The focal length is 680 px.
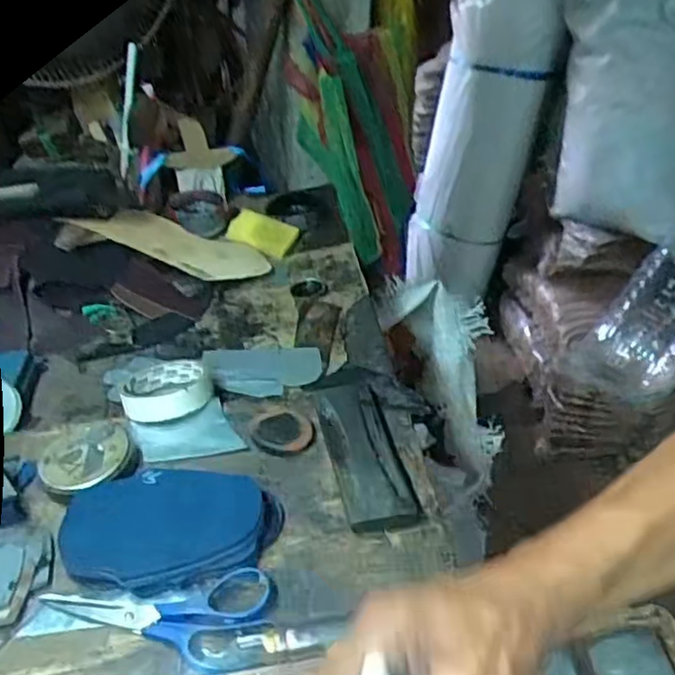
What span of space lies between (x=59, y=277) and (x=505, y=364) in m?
1.46

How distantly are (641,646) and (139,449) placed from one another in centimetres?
40.5

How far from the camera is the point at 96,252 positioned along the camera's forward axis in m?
0.80

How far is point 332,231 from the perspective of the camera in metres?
0.89

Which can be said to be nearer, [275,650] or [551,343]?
[275,650]

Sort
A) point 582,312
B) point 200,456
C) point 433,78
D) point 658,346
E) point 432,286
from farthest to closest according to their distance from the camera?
point 433,78 → point 582,312 → point 658,346 → point 432,286 → point 200,456

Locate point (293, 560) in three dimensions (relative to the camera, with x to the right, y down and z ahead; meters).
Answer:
(-0.032, 0.163, 0.494)

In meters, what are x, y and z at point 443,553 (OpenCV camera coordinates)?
(0.077, 0.158, 0.494)

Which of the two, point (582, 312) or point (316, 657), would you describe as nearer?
point (316, 657)

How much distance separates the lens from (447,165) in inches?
75.02

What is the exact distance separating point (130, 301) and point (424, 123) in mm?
1816

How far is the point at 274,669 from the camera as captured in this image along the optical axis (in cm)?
41.0

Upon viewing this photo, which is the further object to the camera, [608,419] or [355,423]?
[608,419]

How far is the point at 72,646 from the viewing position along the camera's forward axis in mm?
458

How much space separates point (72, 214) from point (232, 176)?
0.24 meters

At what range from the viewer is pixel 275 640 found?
42.0 centimetres

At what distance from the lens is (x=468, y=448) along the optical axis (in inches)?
35.85

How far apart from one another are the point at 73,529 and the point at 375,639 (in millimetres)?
306

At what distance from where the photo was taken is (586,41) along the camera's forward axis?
1637 millimetres

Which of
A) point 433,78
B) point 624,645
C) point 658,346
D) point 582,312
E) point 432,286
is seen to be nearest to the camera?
point 624,645

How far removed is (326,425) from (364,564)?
0.14 metres

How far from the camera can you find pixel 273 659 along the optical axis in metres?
0.41

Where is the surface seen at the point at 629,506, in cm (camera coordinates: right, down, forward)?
(14.5, 8.4, 33.6)
